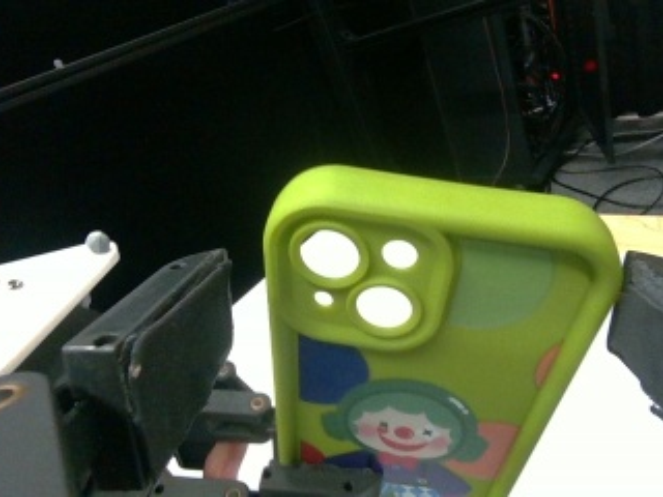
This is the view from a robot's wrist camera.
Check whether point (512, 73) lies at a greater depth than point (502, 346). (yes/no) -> Yes
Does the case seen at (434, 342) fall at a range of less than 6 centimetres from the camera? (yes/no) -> No
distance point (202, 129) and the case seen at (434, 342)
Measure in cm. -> 124.5
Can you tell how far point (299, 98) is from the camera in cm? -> 147.7
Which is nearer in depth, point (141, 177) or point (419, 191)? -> point (419, 191)
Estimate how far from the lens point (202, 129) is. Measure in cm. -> 124.5
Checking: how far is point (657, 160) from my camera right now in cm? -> 157.5
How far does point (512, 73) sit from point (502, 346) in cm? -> 161.7
